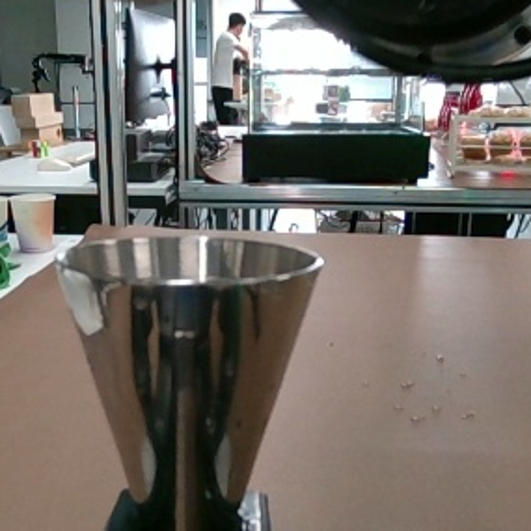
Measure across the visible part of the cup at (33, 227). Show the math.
Real size ≈ 9.0 cm
Opposite edges: (33, 194), (33, 250)
Size in the image = 250 - 194 = 56 px
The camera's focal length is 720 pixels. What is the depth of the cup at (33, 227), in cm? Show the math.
Distance from the camera = focal length · real size / size in the image = 720 · 9.0 / 56 = 115.7 cm
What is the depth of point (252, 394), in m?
0.12
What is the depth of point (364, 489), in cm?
48.1
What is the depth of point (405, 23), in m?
0.25
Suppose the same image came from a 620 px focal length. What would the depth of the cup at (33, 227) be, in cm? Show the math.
Distance from the camera = focal length · real size / size in the image = 620 · 9.0 / 56 = 99.6 cm
